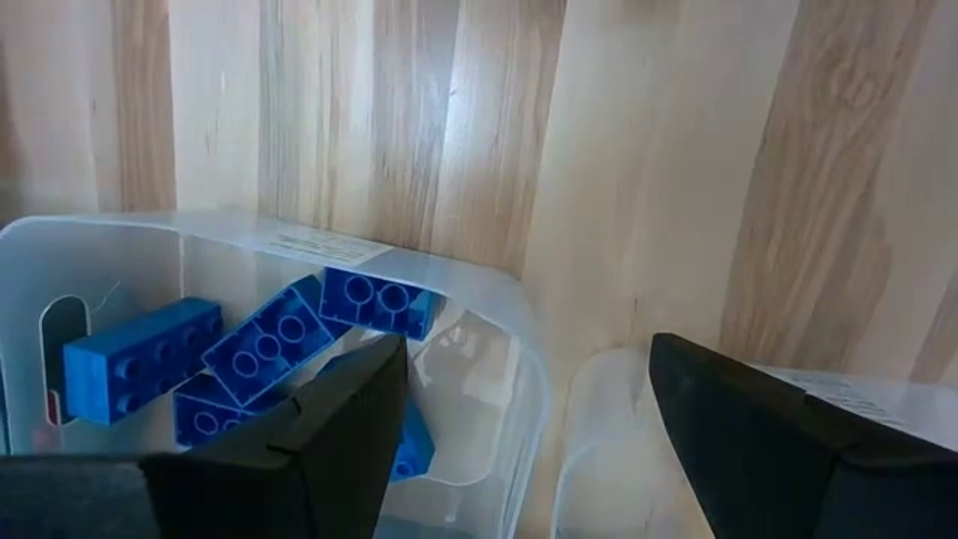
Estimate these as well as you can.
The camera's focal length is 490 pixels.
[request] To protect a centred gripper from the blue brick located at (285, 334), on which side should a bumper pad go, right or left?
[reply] left
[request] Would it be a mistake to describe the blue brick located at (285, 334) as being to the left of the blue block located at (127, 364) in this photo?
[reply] yes
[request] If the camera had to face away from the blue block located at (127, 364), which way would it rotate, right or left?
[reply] right
